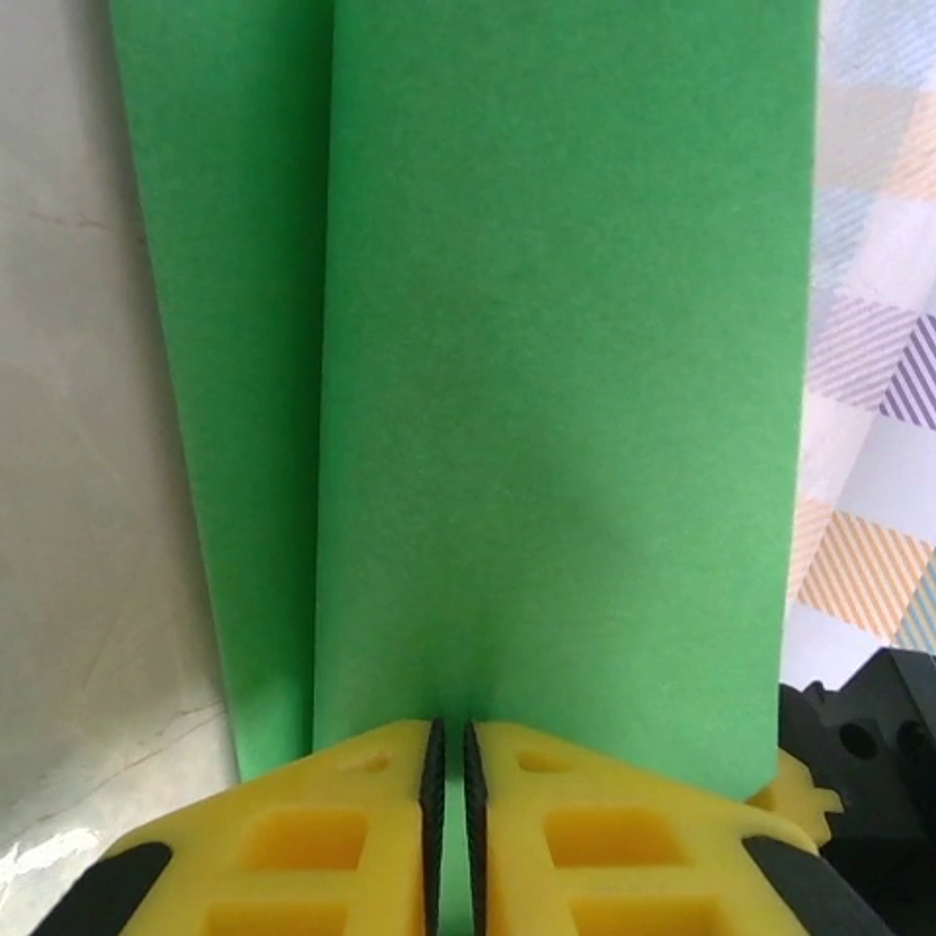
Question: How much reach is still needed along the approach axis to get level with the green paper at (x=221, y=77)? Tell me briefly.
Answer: Roughly 0.2 inches ahead of the tips.

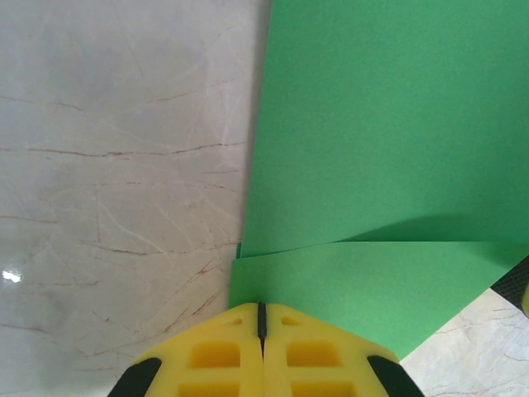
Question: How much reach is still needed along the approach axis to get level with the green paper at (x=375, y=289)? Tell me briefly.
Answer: Roughly 0.5 inches ahead of the tips.

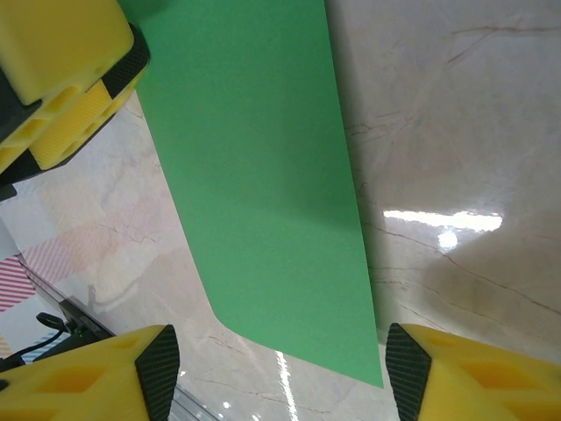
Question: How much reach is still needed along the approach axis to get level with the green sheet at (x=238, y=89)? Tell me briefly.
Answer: Roughly 1.8 inches ahead of the tips.

